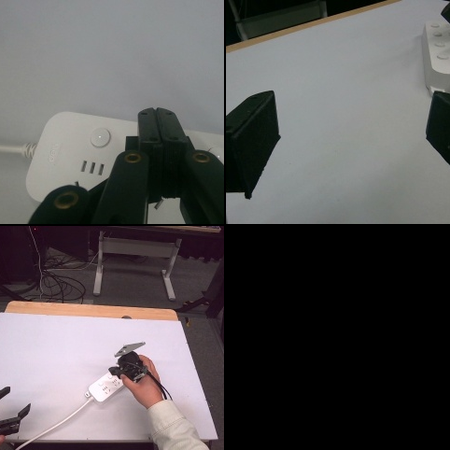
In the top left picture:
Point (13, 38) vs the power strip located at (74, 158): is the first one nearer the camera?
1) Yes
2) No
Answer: 2
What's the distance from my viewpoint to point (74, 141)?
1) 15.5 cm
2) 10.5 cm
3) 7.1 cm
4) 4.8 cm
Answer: 1
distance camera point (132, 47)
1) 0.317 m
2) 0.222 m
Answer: 2
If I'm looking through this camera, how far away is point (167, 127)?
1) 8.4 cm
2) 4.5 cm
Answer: 1
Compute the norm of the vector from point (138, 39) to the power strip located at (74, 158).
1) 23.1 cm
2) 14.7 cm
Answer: 2
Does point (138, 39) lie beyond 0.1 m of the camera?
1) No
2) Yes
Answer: 2
